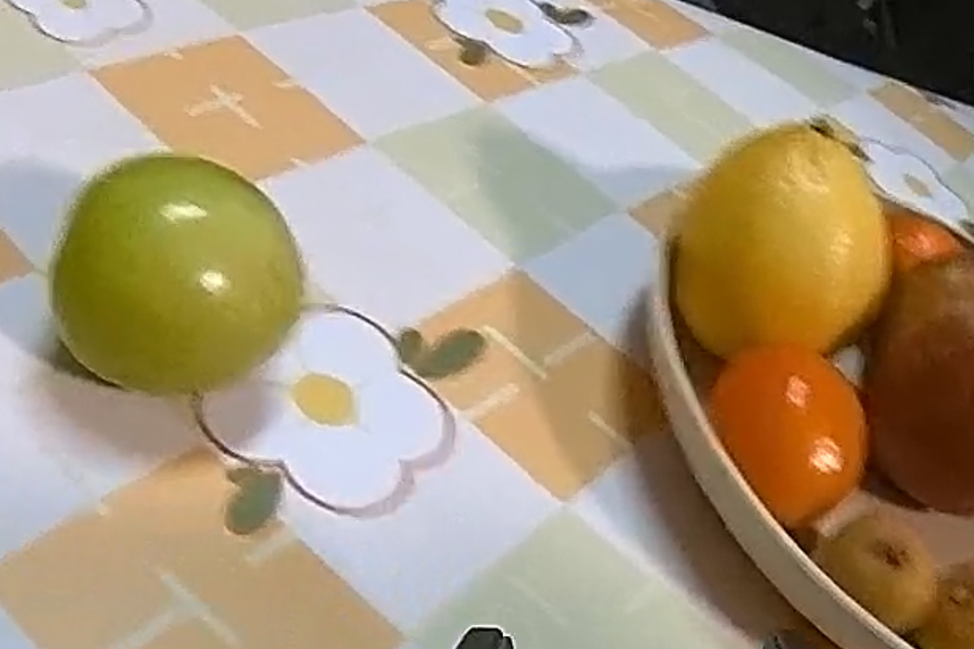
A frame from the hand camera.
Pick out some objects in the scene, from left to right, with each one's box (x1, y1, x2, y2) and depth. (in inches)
green fruit: [49, 156, 305, 395]; 7.7 in
yellow fruit: [673, 124, 892, 357]; 10.8 in
orange fruit: [707, 346, 866, 527]; 10.2 in
small brown fruit: [817, 509, 939, 635]; 9.9 in
orange fruit: [887, 208, 964, 279]; 13.3 in

